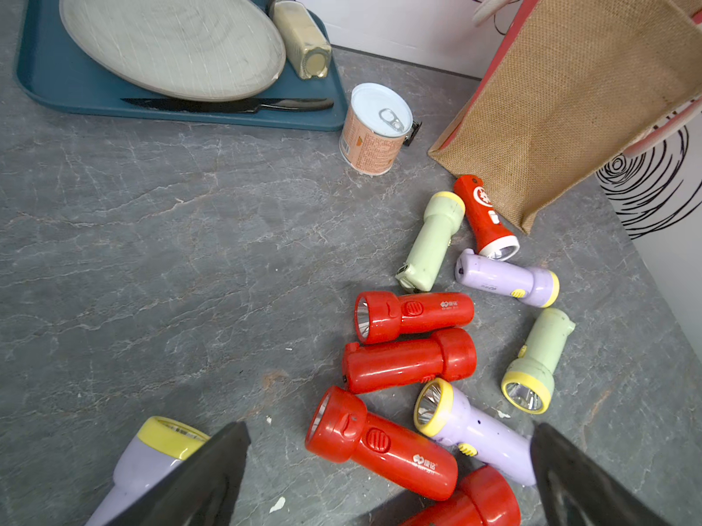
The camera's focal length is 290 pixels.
If this image were shown on a transparent display and viewed from its front, is the red flashlight @ 349,433 to the right or left of the lilac flashlight @ 530,283?
left

Facing the same way as the lens, would the lilac flashlight @ 530,283 be off to your left or right?
right

Treating the picture as a map oriented with south at the top, which is further south: the pale green flashlight @ 416,275 or the red flashlight @ 349,433?
the pale green flashlight

Treated as a south-up map, would the pale green flashlight @ 416,275 lie to the south of the red flashlight @ 349,433?
yes

Considering only the red flashlight @ 349,433 and the lilac flashlight @ 530,283, is the lilac flashlight @ 530,283 in the background or the foreground?
the background

If a background remover erased everything farther away than the nearer of the red flashlight @ 349,433 and the lilac flashlight @ 530,283, would the red flashlight @ 349,433 be erased?
no

